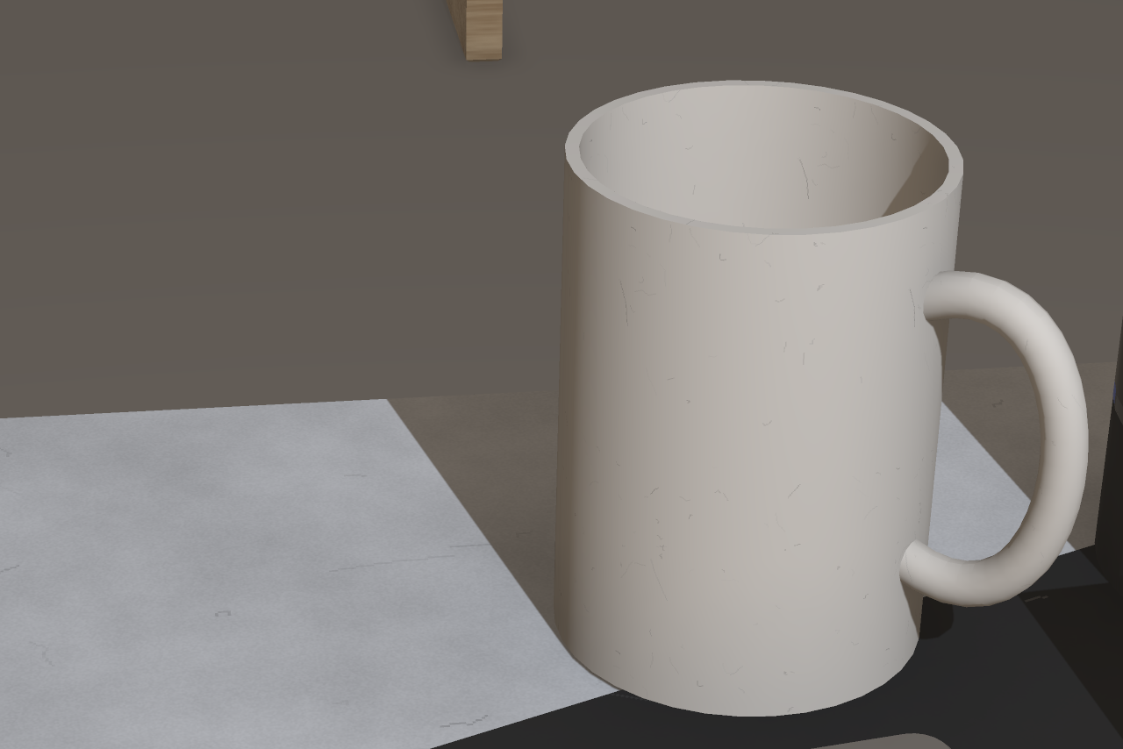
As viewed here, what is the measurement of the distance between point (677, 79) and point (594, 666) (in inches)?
104.72

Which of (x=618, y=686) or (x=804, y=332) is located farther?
(x=618, y=686)

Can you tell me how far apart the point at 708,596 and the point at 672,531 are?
0.65 inches

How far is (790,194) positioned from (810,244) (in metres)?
0.082

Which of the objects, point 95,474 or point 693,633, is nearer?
point 693,633

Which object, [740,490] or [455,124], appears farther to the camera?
[455,124]

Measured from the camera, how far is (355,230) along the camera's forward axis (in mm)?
2846

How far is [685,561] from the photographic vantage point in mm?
589

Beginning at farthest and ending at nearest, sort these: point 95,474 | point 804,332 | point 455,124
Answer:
point 455,124 → point 95,474 → point 804,332

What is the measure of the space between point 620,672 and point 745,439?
68mm

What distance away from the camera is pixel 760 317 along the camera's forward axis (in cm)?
55.9

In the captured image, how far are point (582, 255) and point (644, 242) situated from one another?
0.022 m

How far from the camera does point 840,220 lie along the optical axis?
2.070 feet

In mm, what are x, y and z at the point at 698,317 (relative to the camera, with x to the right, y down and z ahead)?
(28, -12, 562)

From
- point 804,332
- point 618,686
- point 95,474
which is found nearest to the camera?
point 804,332

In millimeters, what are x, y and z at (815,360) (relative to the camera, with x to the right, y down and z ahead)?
(51, -3, 565)

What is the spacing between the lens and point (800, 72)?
327.1 centimetres

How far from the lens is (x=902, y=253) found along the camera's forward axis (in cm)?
56.3

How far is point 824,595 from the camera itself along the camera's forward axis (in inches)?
23.33

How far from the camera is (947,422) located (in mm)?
728

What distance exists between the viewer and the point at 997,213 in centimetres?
291.9

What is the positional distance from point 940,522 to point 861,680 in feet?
0.274

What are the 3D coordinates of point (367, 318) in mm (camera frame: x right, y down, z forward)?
(-185, -53, 2665)
